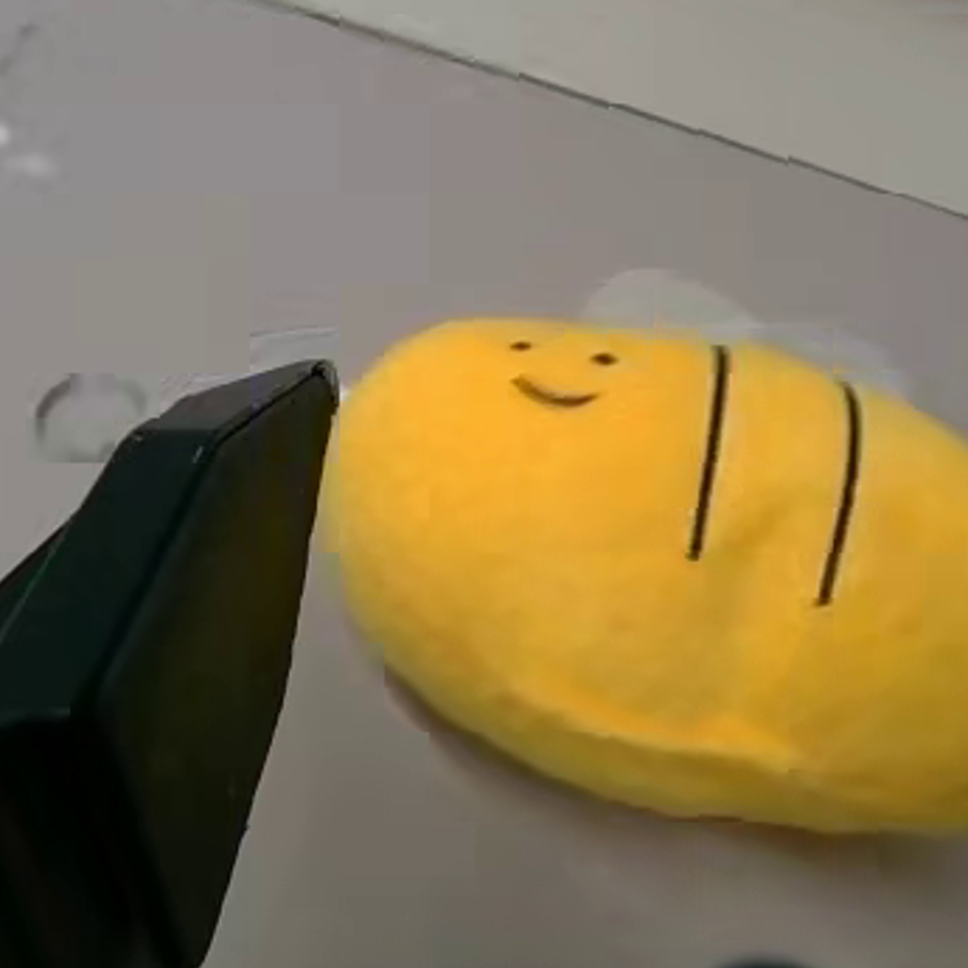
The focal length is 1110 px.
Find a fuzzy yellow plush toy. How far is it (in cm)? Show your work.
Position in the image: (705, 579)
Edges: (677, 815), (731, 347)
Apparent size = √((731 − 677)² + (815 − 347)²) = 471 px
Physical size ≈ 6.3 cm
Distance = focal length × physical size / apparent size = 1110 × 6.3 / 471 = 14.8 cm
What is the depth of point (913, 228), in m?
0.249
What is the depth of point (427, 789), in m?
0.151
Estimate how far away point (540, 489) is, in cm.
14.1
